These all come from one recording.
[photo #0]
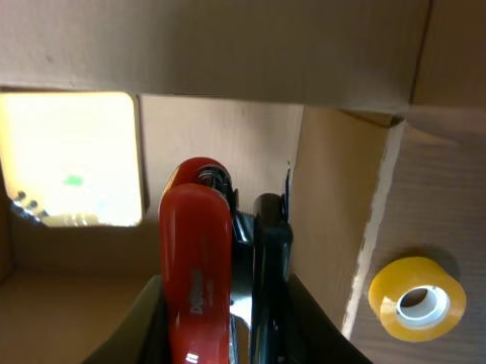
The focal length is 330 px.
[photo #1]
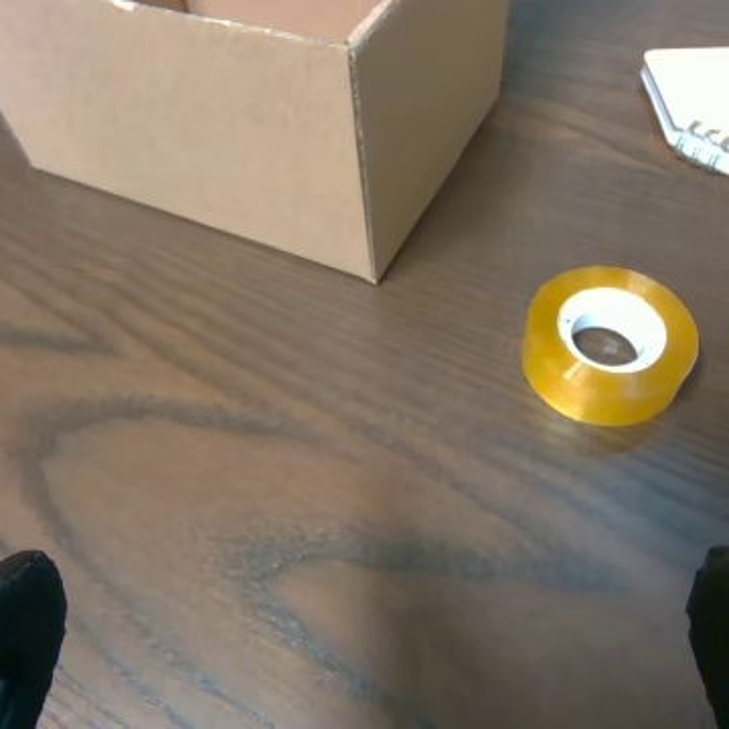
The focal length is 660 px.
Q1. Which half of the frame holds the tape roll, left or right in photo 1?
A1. right

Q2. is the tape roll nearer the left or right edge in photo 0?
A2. right

